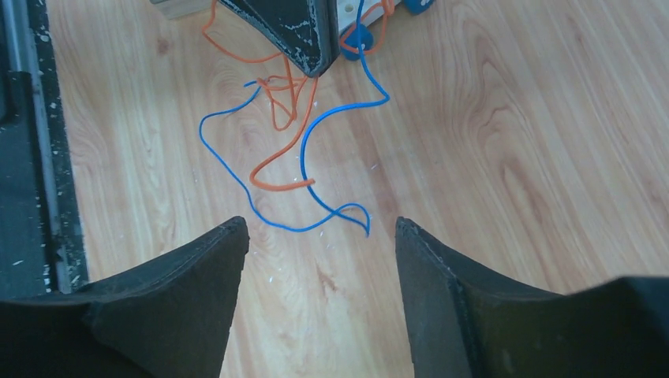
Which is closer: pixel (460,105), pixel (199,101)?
Pixel (460,105).
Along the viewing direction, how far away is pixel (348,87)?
Approx. 27.9 cm.
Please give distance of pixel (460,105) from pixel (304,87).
Approx. 12.6 cm.
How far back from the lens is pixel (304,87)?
Approx. 28.6 cm.
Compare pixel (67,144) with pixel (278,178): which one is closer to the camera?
Pixel (278,178).
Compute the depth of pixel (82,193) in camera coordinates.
Approx. 30.8 cm.
